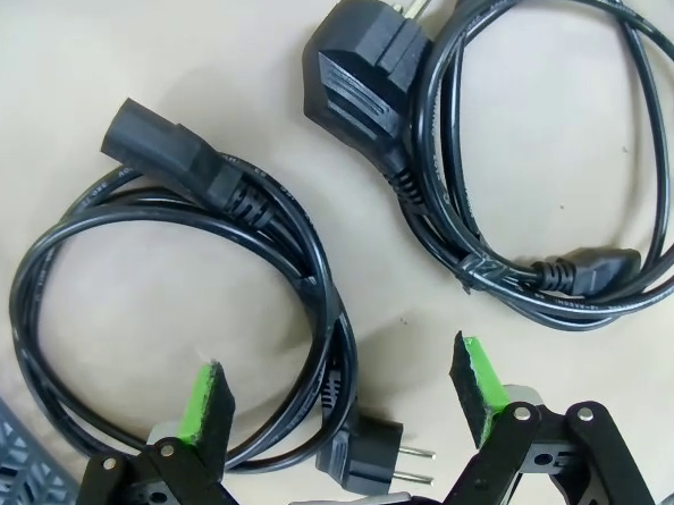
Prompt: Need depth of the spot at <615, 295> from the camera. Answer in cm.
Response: 14.5 centimetres

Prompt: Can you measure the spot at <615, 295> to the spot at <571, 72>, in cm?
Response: 9.5 centimetres

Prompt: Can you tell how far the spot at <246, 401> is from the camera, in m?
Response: 0.175 metres

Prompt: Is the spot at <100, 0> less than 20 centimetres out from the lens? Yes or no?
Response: yes

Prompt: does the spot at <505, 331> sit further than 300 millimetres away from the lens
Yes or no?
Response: no

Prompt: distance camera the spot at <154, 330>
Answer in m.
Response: 0.161 metres

